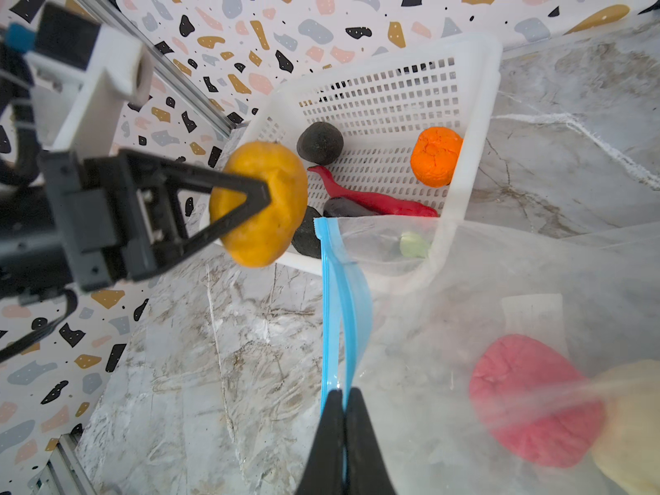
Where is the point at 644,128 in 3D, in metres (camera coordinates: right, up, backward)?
(0.297, 0.105, -0.245)

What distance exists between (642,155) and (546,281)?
0.462ft

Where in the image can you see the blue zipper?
(333,300)

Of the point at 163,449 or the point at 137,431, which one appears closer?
the point at 163,449

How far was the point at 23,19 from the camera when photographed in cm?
50.0

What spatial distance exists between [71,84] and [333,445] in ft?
0.70

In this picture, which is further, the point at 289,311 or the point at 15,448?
the point at 15,448

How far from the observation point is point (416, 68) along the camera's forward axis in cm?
31.5

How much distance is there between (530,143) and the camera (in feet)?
0.98

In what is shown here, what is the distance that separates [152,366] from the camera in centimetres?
50.8

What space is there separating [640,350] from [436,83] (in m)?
0.30

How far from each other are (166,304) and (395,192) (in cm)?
48.5

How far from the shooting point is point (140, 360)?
0.53 metres

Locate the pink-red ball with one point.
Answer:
[533, 398]

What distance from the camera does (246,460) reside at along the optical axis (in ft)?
1.10

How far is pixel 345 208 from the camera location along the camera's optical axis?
35.0 cm

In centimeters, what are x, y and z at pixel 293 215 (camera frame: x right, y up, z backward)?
(-2.5, 2.1, -19.4)

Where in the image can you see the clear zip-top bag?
(512, 279)

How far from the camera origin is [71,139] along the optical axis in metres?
0.15

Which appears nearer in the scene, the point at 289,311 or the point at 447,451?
the point at 447,451
